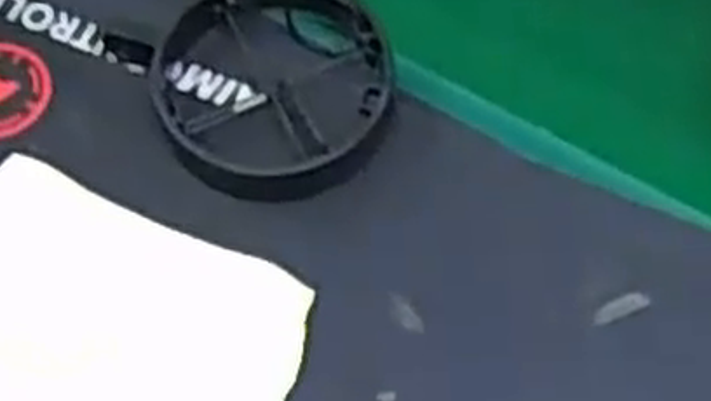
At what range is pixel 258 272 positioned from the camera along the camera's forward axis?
21.95 inches

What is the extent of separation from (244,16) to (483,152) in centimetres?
12.6

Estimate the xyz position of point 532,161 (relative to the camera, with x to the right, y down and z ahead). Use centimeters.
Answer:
(7.7, -1.7, 59.2)

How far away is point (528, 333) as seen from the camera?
55.1cm

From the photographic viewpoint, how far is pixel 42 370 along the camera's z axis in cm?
53.8

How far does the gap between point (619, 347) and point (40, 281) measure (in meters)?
0.238

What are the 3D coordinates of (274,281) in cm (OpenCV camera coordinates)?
(-3.3, 3.3, 55.5)

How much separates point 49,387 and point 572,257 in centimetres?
21.9

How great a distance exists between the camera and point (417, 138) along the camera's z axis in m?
0.597

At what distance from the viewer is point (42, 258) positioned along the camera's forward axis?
0.564m

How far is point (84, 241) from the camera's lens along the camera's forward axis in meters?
0.566

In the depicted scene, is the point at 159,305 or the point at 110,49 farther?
the point at 110,49

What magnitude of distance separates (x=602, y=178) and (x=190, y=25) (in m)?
0.197

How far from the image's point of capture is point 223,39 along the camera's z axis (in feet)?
2.030

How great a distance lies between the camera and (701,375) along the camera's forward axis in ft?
1.778

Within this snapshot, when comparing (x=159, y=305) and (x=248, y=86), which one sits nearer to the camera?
(x=159, y=305)

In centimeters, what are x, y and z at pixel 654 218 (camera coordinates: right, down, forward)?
(12.7, 0.8, 57.8)

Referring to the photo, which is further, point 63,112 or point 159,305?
point 63,112

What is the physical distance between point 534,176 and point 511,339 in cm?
7.7

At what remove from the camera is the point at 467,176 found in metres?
0.589

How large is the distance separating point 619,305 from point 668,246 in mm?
36
